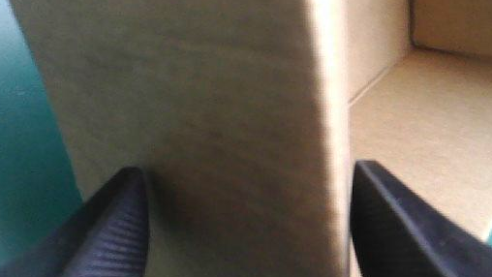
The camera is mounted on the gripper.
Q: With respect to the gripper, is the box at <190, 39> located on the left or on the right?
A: left
